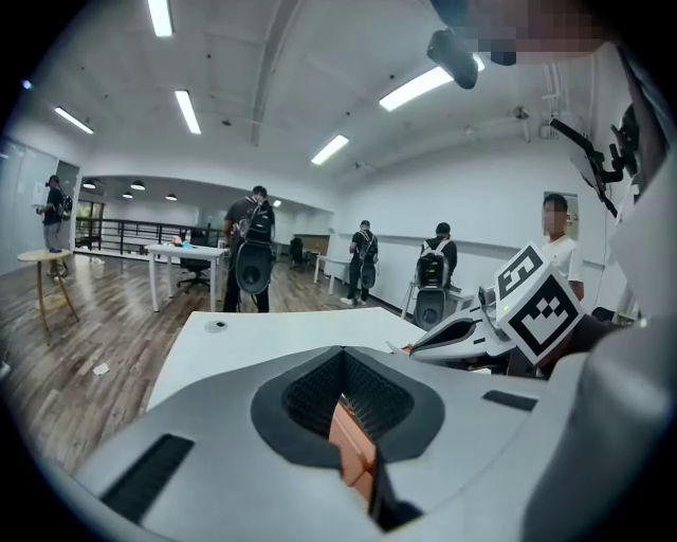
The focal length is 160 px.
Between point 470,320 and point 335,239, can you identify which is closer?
point 470,320

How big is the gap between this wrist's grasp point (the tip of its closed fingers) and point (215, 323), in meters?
0.459

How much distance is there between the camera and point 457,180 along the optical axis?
200.4 cm

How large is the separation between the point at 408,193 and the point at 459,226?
1197 mm

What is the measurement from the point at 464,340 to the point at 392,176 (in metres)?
3.732

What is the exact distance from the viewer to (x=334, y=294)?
3.315 metres

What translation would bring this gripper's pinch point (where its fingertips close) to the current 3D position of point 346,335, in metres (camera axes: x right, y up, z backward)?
(0.009, -0.156, -0.374)

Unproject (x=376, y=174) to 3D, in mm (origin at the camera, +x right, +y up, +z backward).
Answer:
(850, 2297, -3503)

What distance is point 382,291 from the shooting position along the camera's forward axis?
10.917ft

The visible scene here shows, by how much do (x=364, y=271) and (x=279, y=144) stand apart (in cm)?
359.9

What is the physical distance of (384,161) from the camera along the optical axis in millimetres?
3053

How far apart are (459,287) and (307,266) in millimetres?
4702

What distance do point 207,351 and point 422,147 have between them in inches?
140.81

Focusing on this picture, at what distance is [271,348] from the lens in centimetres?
34.6

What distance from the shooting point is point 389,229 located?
3.177m

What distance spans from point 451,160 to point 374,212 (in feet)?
6.170

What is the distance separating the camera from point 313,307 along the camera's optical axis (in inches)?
96.98

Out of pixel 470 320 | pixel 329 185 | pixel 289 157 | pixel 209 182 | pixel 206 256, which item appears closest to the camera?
pixel 470 320

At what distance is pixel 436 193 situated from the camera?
233.1 cm

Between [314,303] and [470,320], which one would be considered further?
[314,303]

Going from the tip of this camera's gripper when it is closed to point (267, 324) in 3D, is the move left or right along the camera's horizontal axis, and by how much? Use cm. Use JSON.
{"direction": "left", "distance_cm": 23.1}

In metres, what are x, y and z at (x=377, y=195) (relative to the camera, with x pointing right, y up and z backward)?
(0.838, 1.708, -3.476)

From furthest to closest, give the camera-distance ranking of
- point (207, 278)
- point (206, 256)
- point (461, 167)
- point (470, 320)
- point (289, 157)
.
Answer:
point (289, 157) > point (207, 278) > point (461, 167) > point (206, 256) > point (470, 320)

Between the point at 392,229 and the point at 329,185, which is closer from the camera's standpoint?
the point at 392,229

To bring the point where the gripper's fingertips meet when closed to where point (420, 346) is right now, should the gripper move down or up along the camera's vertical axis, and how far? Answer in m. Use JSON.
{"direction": "down", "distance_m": 0.055}

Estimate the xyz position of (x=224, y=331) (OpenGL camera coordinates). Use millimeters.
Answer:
(-306, -166, -352)

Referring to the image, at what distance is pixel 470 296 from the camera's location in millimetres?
1810
